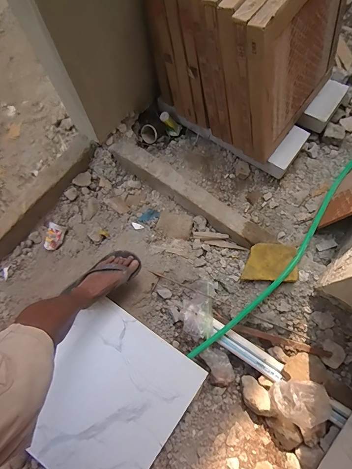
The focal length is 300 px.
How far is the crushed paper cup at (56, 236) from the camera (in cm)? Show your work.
Opposite edges: (57, 224), (49, 250)
True size ≈ 10.7 cm
Apparent size = √((57 - 49)² + (250 - 224)²) = 27 px
Distance from the camera = focal length · true size / apparent size = 300 · 10.7 / 27 = 118.9 cm
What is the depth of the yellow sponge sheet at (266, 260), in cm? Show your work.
Opposite edges: (241, 273), (298, 276)
True size ≈ 19.1 cm
Apparent size = √((298 - 241)² + (276 - 273)²) = 57 px
Distance from the camera = focal length · true size / apparent size = 300 · 19.1 / 57 = 100.5 cm
